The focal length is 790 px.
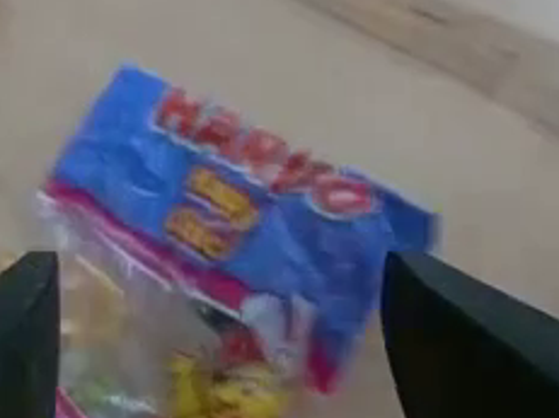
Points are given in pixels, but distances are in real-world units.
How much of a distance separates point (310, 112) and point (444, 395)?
0.071 metres

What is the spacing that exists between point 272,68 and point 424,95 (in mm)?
29

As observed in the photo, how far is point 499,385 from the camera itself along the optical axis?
8.3 cm

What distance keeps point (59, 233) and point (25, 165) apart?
1.7 cm

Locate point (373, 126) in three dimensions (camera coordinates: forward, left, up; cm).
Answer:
(14.9, -1.7, 1.5)

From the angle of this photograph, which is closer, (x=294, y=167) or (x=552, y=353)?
(x=552, y=353)

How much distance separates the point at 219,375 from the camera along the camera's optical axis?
0.123 metres

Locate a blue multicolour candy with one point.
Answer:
(209, 298)

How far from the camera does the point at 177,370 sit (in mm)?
124

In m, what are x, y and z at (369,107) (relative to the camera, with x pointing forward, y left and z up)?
(0.151, -0.016, 0.019)

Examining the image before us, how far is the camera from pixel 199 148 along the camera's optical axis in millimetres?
141

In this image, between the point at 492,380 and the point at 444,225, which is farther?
the point at 444,225

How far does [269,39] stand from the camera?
0.515 ft

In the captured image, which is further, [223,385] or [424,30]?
[424,30]

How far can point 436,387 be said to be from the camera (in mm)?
95

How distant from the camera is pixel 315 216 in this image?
0.434 feet

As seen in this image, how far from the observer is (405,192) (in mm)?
145

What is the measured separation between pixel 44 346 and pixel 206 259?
48 millimetres
